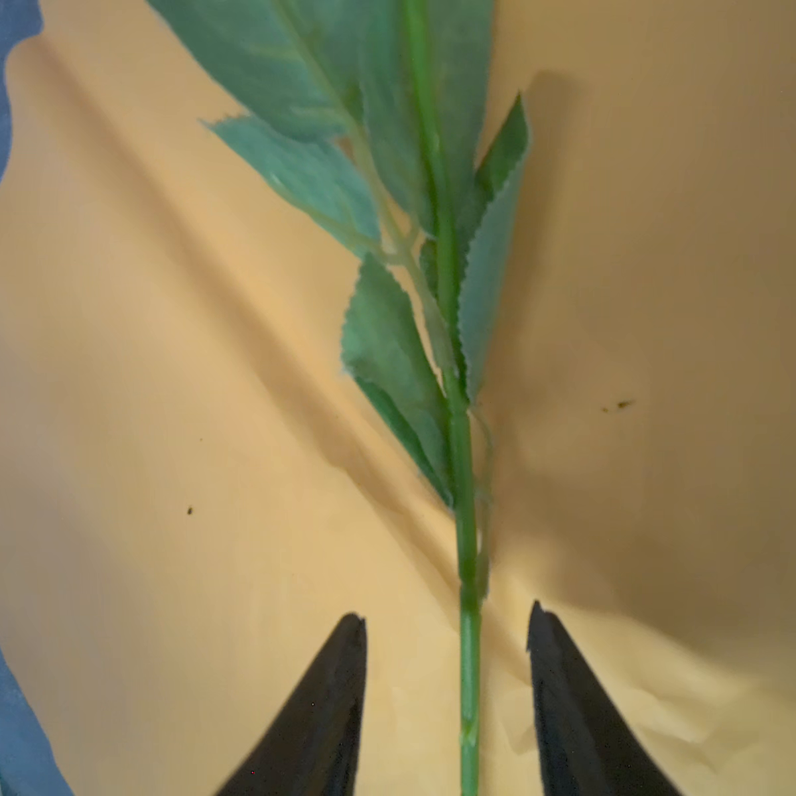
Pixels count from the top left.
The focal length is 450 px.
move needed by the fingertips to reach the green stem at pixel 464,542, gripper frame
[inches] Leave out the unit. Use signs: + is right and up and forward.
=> [0.2, 0.2, 0.8]
